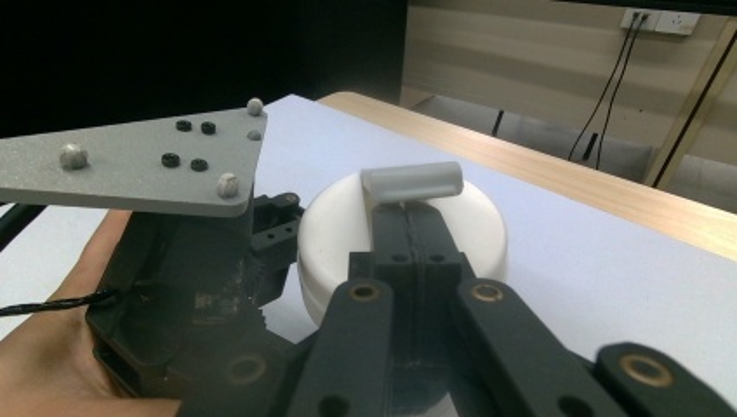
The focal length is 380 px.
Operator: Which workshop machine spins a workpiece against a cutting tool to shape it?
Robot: A lathe
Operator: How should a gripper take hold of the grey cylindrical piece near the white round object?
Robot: Gently, with a jaw on each side
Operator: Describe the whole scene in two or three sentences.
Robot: A dark gripper reaches over a round white object with a grey cylindrical piece at its jaws, on a white surface with a wooden edge. On the left, a hand is beside a dark device topped by a grey plate with small round balls on it. A black panel, a pale wall and a power outlet with cables are in the background.
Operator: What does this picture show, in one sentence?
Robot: It shows a dark mechanical gripper at a round white object on a white table, with a hand and a second dark device on the left.
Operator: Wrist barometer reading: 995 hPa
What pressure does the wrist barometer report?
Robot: 995 hPa
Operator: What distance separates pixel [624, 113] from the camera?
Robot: About 1214 mm.
